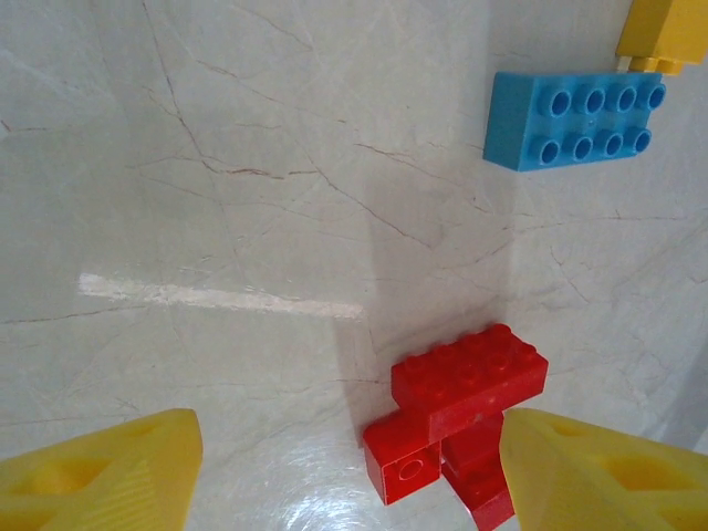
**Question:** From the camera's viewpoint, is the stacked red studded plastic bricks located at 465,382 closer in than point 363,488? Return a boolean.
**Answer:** true

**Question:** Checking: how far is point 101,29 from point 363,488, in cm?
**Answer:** 22.8 cm

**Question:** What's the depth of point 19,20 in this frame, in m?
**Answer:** 0.097 m

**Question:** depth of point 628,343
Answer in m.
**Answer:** 0.283 m

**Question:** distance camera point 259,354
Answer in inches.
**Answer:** 6.5 in

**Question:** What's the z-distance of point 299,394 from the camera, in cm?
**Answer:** 18.2 cm

